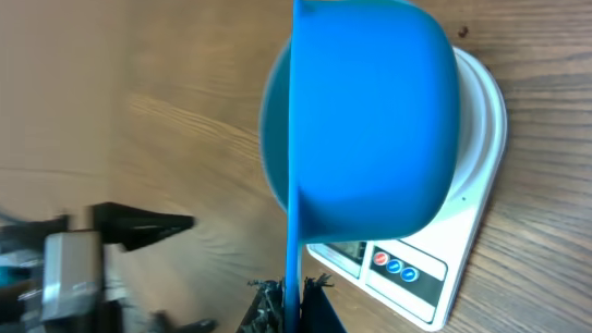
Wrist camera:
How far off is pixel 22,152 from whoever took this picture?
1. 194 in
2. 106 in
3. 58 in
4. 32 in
4
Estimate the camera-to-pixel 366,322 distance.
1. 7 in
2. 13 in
2
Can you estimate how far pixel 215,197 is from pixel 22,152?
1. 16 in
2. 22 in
2
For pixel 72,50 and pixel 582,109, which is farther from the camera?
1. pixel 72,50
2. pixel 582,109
1
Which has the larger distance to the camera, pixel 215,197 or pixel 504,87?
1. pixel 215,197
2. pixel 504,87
1
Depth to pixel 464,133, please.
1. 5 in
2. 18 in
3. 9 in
3
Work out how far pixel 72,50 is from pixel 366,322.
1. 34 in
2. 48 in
1
